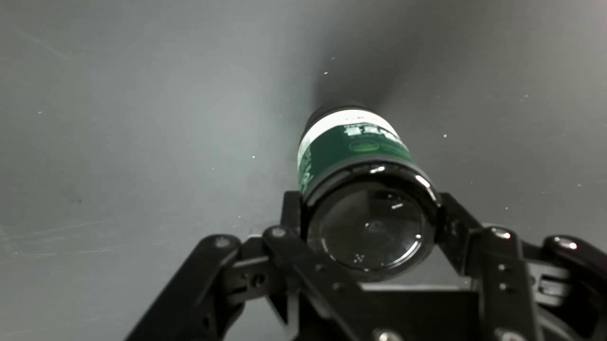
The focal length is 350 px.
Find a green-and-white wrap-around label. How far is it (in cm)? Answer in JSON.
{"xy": [351, 133], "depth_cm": 16.9}
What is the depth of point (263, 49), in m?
0.283
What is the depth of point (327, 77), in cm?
29.2
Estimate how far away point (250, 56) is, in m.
0.284
